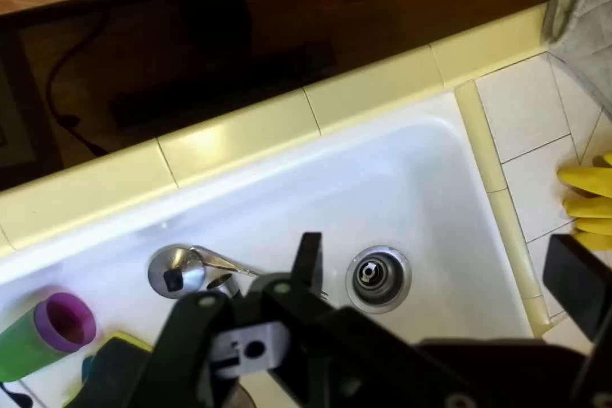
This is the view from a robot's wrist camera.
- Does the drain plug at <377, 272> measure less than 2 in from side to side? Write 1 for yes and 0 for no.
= 0
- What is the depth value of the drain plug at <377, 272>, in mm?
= 685
